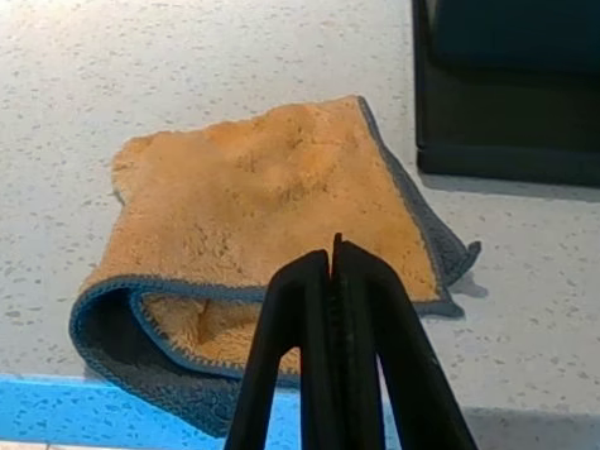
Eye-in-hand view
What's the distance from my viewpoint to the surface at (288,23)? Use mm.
503 millimeters
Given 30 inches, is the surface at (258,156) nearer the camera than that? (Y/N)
Y
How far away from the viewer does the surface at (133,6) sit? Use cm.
51.3 centimeters
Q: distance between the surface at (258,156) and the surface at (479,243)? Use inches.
4.1 inches
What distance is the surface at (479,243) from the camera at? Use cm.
32.8 centimeters
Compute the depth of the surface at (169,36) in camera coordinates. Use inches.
19.2 inches
